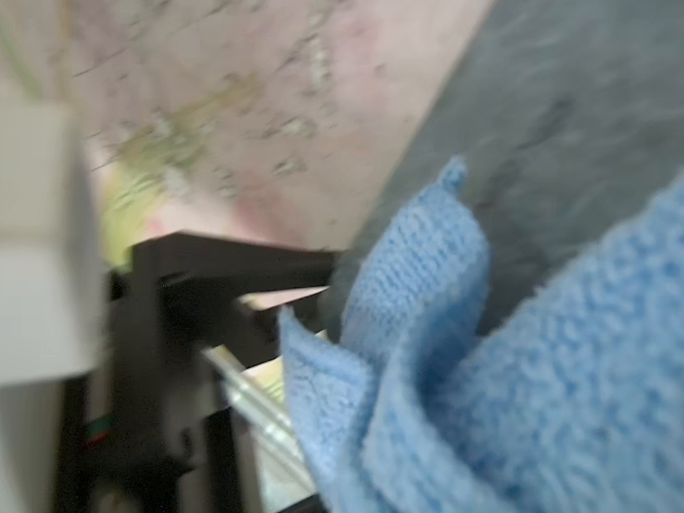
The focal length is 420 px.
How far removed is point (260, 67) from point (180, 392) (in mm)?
120

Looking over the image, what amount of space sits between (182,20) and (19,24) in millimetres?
191

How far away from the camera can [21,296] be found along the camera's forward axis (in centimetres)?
5.7

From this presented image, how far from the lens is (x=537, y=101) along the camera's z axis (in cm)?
7.6

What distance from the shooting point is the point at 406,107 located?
0.141 meters

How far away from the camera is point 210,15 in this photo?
19.0cm

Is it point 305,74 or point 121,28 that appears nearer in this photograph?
point 305,74

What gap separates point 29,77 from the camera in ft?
1.163

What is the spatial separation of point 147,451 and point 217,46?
0.500 ft

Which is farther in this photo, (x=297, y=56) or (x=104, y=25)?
(x=104, y=25)

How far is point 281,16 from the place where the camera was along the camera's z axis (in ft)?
0.538

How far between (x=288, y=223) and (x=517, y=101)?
0.143 metres

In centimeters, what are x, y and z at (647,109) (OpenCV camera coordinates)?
(5.0, -2.3, 6.3)

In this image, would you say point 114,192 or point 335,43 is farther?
point 114,192

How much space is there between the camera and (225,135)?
0.708ft

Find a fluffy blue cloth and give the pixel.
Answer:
(627, 401)

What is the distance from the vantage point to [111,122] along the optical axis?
0.292m

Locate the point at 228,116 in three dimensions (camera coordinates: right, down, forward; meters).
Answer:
(-0.050, -0.060, 0.209)
